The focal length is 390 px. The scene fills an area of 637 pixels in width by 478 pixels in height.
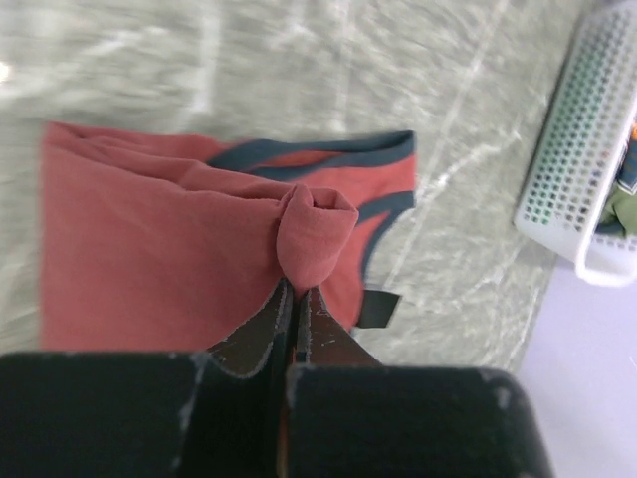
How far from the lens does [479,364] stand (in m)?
0.59

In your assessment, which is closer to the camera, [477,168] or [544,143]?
[477,168]

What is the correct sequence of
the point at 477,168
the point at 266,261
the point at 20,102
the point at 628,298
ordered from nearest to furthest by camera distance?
1. the point at 266,261
2. the point at 20,102
3. the point at 477,168
4. the point at 628,298

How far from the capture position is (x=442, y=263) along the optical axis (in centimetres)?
45.2

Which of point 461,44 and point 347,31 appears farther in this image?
point 461,44

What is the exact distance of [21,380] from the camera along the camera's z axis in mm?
32

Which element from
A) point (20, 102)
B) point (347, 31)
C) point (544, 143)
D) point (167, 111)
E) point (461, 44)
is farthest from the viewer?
point (544, 143)

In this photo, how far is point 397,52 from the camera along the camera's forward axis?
1.072ft

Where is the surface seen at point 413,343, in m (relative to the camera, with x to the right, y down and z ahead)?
(0.115, 0.121, 0.463)

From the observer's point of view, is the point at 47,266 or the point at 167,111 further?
the point at 167,111

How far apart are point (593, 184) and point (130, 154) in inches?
17.87

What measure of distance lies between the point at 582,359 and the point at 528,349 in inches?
3.35

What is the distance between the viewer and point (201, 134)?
24.9cm

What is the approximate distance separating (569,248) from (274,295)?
17.08 inches

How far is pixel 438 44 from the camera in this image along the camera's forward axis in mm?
351

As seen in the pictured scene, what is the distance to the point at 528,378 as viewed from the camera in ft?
2.32

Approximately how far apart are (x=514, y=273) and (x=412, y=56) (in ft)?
1.23

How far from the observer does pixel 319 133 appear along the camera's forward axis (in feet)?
1.00

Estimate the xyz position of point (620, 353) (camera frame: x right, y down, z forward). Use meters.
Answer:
(0.477, 0.175, 0.606)

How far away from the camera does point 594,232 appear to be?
59.7cm

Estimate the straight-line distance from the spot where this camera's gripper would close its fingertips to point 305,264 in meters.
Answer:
0.01

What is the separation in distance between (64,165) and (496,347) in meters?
0.61

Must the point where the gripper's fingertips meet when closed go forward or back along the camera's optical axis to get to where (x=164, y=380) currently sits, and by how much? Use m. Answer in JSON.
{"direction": "back", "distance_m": 0.117}

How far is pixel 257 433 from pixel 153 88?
0.737 ft

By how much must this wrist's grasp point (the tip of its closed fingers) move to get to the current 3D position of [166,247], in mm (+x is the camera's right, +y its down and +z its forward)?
(-69, -15, 45)

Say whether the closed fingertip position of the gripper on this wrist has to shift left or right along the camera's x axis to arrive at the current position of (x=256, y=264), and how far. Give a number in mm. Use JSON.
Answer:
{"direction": "left", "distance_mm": 20}

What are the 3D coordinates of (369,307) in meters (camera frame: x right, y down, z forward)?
(0.052, 0.065, 0.388)
